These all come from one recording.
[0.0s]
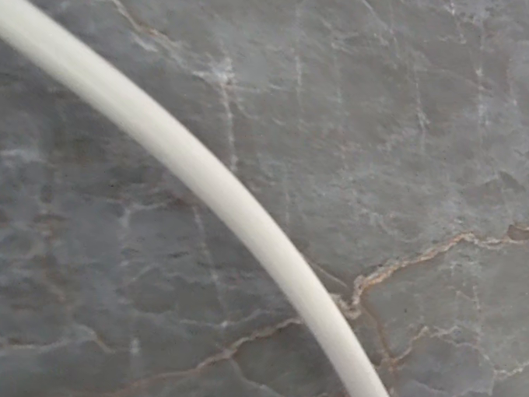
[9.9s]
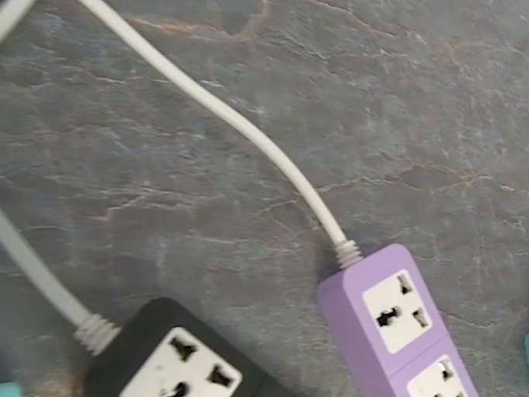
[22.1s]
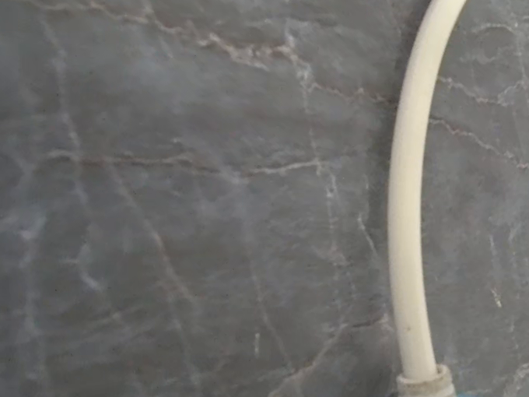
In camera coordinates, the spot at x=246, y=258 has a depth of 10.6 cm.
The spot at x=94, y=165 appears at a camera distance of 9.9 cm.
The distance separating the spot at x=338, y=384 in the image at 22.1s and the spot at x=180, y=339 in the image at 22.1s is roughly 3.4 cm.
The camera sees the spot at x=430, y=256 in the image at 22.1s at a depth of 12.4 cm.
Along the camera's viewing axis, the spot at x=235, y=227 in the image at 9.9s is 28.4 cm out.
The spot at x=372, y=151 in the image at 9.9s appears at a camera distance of 33.5 cm.
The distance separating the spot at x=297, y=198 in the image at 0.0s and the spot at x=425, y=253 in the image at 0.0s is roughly 3.6 cm.
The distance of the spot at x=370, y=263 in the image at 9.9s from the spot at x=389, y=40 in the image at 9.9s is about 17.3 cm.
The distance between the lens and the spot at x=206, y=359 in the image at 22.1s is 9.9 cm.
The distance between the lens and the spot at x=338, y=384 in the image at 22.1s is 10.9 cm.
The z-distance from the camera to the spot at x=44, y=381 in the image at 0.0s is 9.8 cm.
